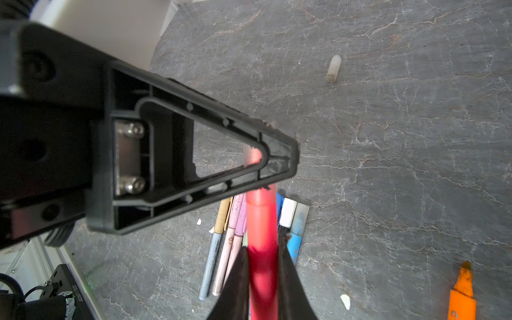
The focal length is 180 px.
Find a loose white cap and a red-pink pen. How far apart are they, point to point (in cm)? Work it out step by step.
Loose white cap: pixel (334, 68), depth: about 27.3 cm
Red-pink pen: pixel (262, 222), depth: about 8.4 cm
Difference across the image: about 18.7 cm
Depth difference = 27.3 - 8.4 = 18.9 cm
Straight-line distance = sqrt(difference across the image^2 + depth difference^2) = sqrt(18.7^2 + 18.9^2) = 26.6 cm
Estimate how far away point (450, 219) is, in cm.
17.8
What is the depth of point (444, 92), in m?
0.216
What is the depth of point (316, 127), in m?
0.265
